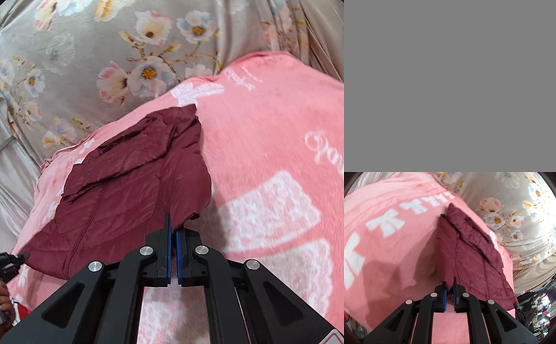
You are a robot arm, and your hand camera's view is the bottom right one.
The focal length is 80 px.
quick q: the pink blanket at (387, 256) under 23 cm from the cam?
yes
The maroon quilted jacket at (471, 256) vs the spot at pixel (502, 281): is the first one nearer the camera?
yes
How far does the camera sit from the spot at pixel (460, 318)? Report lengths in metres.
The spot at pixel (460, 318) sits about 0.173 m away.
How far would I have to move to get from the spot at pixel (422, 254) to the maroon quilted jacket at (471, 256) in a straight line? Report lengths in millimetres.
About 164 mm.
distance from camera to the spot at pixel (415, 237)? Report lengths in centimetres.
That's 19.8 cm.
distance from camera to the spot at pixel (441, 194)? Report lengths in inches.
Close to 17.8 in.
